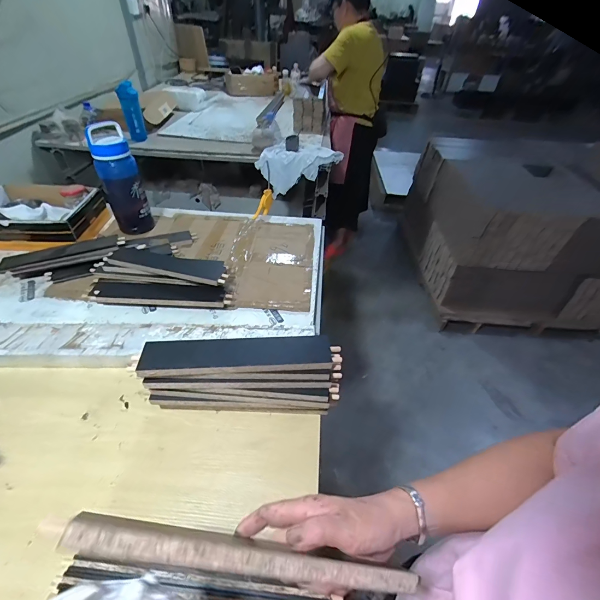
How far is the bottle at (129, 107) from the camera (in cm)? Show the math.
Endpoints: (122, 80), (143, 141)
Real size ≈ 30.0 cm
Size in the image = √((143 - 122)² + (141 - 80)²) = 65 px
Focal length ≈ 320 px
Depth = focal length · real size / size in the image = 320 · 30.0 / 65 = 147.7 cm
